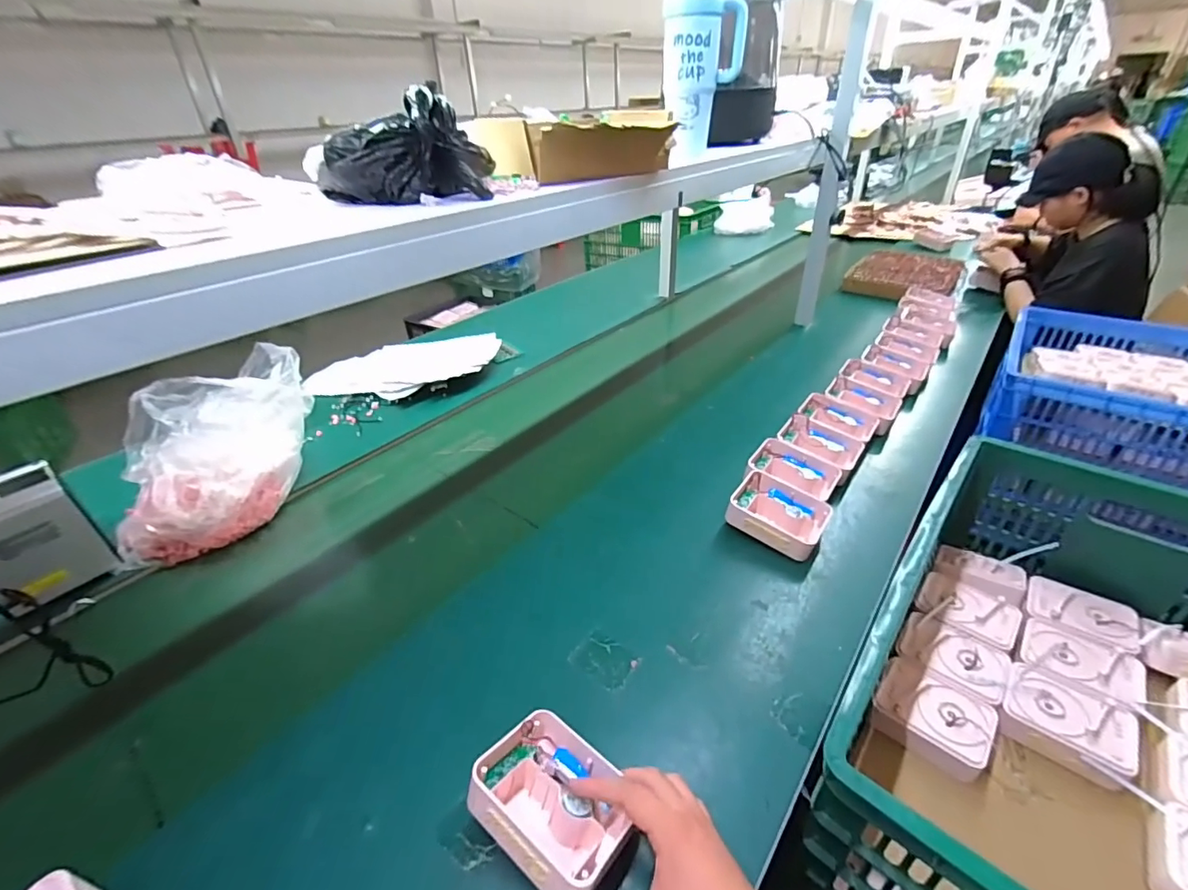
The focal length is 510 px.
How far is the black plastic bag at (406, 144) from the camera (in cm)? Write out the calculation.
Endpoints: (315, 176), (495, 165)
Real size ≈ 20.3 cm
Size in pixels = √((495 − 315)² + (176 − 165)²) = 180 px
Distance = focal length × real size / size in pixels = 510 × 20.3 / 180 = 57.5 cm
